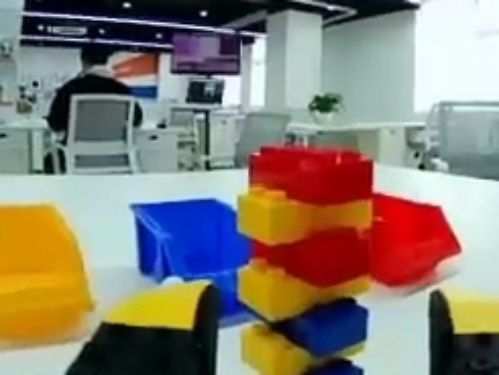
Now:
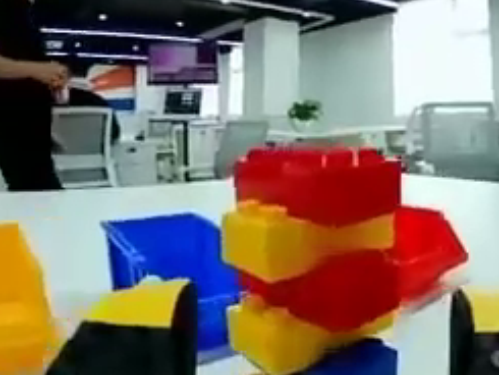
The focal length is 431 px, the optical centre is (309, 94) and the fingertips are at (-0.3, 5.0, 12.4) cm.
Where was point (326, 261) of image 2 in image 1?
[314, 231]
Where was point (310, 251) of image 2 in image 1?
[303, 225]
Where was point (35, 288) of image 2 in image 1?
[72, 258]
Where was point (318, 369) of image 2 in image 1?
[305, 317]
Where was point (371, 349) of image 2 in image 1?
[347, 306]
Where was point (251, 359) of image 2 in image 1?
[254, 310]
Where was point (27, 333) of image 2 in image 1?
[64, 295]
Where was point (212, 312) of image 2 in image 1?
[226, 282]
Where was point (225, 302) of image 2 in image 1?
[238, 275]
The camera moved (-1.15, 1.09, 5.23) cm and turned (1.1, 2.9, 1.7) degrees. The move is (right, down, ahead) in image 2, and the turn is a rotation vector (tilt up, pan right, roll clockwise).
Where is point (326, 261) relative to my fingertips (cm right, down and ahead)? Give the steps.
Same point in image 1: (314, 231)
Lens distortion: small
Corrected for the turn = (314, 231) rotated by (-1.1, -2.9, -1.7) degrees = (296, 240)
Parallax in x = 296 - 326 = -30 px
Pixels from centre = 296 - 309 = -13 px
Depth = (focal length · move right - pixels from centre · move ahead) / parallax = (431 · (-1.15) - (-13) · 5.23) / (-30) = (-495.65 - (-67.99)) / (-30) = -427.66 / (-30) = 14.3 cm
Right of the camera ≈ 0.6 cm
Down from the camera ≈ 5.8 cm
From the fingertips = (right, down, depth) - fingertips = (0.6, 5.8, 14.3) - (-0.3, 5.0, 12.4) = (0.9, 0.8, 1.9) cm
Between the fingers? no
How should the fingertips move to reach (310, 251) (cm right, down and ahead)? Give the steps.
Same point in image 1: (303, 225)
Lens distortion: small
Corrected for the turn = (303, 225) rotated by (-1.1, -2.9, -1.7) degrees = (285, 235)
Parallax in x = 285 - 310 = -25 px
Pixels from centre = 285 - 309 = -24 px
Depth = (focal length · move right - pixels from centre · move ahead) / parallax = (431 · (-1.15) - (-24) · 5.23) / (-25) = (-495.65 - (-125.52)) / (-25) = -370.13 / (-25) = 14.8 cm
Right of the camera ≈ 0.0 cm
Down from the camera ≈ 5.6 cm
From the fingertips = (right, down, depth) - fingertips = (0.0, 5.6, 14.8) - (-0.3, 5.0, 12.4) = (0.3, 0.6, 2.4) cm
Between the fingers? no
